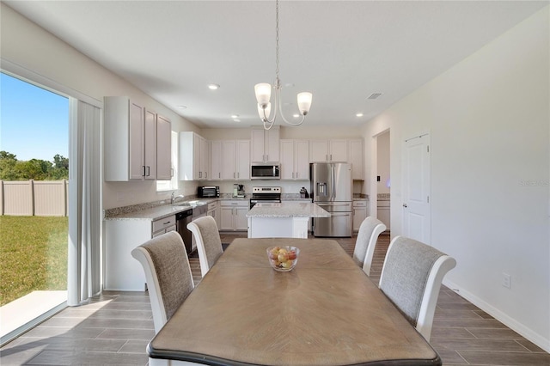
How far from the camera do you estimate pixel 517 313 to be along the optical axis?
7.00ft

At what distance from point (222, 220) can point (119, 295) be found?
3.10 metres

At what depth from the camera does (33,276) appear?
235 centimetres

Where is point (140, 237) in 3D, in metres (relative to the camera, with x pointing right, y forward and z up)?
(-1.56, 2.89, -0.63)

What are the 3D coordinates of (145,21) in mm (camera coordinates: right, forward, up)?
(-1076, 2072, 1348)

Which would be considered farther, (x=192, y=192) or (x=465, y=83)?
(x=192, y=192)

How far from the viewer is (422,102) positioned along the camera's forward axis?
353cm

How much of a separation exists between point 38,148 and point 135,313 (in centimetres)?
179

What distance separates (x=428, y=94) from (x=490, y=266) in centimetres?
225

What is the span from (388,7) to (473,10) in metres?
0.68

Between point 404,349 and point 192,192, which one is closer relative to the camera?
point 404,349

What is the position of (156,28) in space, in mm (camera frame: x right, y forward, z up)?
(-1033, 2178, 1349)

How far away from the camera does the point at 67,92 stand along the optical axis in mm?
2430

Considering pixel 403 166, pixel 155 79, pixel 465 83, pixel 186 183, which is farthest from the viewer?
pixel 186 183

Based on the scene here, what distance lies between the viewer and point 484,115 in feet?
8.22

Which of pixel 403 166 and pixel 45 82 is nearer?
pixel 45 82

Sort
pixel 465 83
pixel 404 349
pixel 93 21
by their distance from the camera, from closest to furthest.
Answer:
pixel 404 349 < pixel 93 21 < pixel 465 83

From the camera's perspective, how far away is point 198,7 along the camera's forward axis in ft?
6.29

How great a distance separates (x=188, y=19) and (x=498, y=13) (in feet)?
8.17

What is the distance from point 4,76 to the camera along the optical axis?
6.49 ft

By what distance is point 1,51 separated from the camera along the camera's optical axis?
6.16 feet

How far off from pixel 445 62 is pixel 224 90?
2.79 metres

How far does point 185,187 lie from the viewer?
537 cm
